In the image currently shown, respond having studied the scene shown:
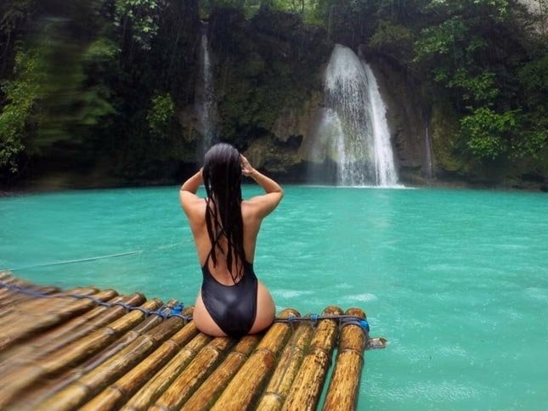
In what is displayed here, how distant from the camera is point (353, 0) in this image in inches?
714

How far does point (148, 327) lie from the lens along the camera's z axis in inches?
116

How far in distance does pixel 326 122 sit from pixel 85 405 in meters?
17.0

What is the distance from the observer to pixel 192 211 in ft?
8.99

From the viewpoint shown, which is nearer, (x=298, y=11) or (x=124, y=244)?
(x=124, y=244)

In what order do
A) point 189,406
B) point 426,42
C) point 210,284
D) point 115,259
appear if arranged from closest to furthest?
point 189,406 → point 210,284 → point 115,259 → point 426,42

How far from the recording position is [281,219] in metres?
9.58

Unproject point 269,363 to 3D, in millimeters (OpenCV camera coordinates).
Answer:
(-21, 850, 2413)

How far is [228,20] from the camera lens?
18148 millimetres

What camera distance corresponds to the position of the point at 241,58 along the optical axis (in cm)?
1843

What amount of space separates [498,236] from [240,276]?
638 cm

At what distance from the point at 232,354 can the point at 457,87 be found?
16.6 metres

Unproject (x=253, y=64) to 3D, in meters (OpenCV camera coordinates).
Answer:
(-0.81, -5.74, 18.29)

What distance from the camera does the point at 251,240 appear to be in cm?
277

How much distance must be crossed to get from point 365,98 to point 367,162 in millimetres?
2688

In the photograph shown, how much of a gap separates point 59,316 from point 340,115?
58.5ft

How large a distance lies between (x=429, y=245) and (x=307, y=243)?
1952 millimetres

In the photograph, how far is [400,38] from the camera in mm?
16633

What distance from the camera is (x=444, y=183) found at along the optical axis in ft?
55.2

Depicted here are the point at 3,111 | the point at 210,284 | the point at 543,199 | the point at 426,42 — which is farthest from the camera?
the point at 426,42

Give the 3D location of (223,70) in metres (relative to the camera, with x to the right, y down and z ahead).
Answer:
(-2.06, -5.48, 18.43)

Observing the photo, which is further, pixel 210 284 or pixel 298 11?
pixel 298 11

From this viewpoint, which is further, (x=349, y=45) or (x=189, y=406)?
(x=349, y=45)
